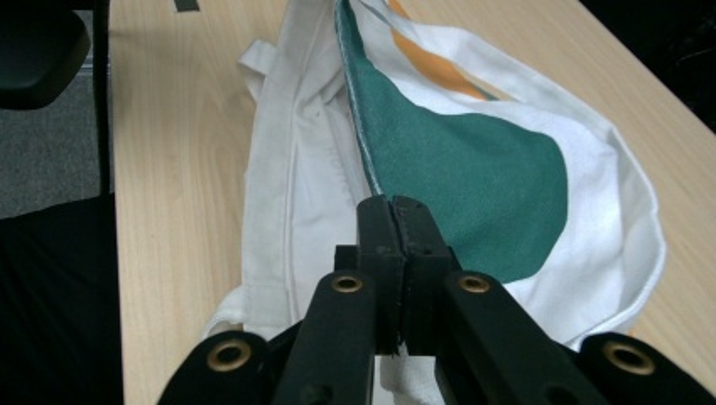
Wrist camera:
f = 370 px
Work out how far point [39, 232] is from the camera's viewpoint. Tell me briefly. The camera is 11.3 inches from point [39, 232].
Work out how far point [688, 194] is from the camera's viewpoint. Tell me briefly. The camera is 13.9 inches from point [688, 194].
Work out how far point [181, 176] is from the camera's viewpoint. Tell me briefly. The camera is 10.2 inches from point [181, 176].
